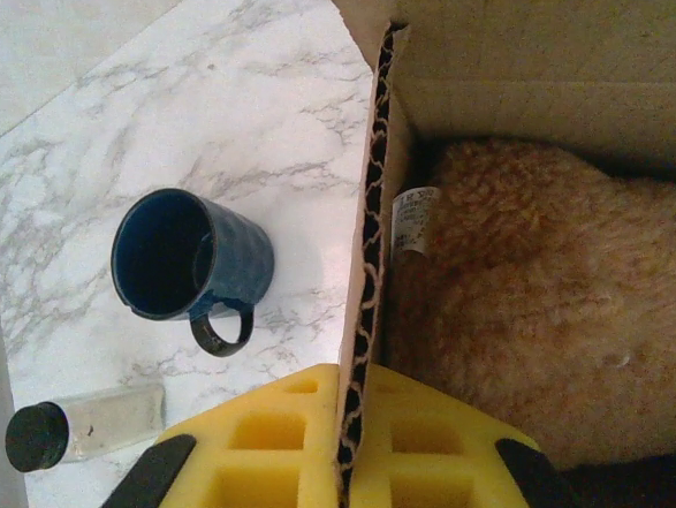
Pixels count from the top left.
- How far is the point at (563, 289) from where the picture was taken?
- 11.9 centimeters
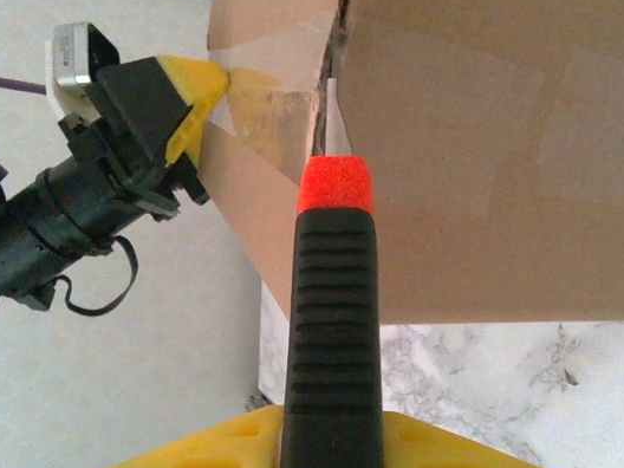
- How far is the point at (296, 166) from where the picture was taken?
- 15.2 centimeters
